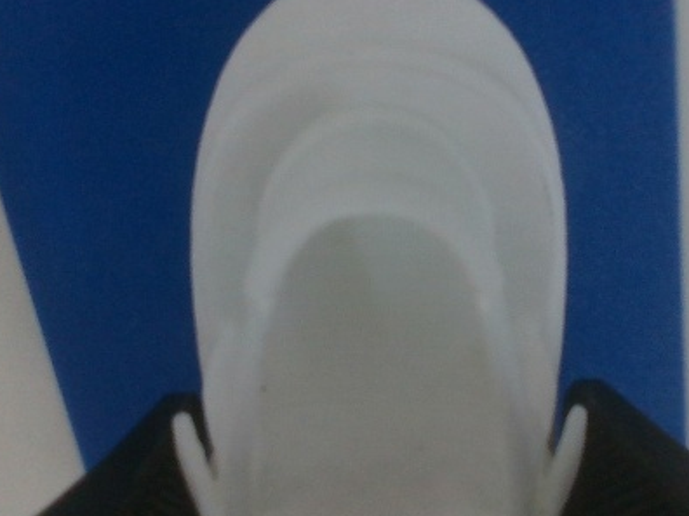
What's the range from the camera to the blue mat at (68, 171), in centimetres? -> Roughly 15cm.
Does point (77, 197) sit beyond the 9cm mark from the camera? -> yes
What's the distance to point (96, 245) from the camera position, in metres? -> Roughly 0.15m.
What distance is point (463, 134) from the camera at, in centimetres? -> 14cm from the camera.
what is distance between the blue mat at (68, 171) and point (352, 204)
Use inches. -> About 2in.
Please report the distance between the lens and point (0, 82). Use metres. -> 0.14m from the camera.
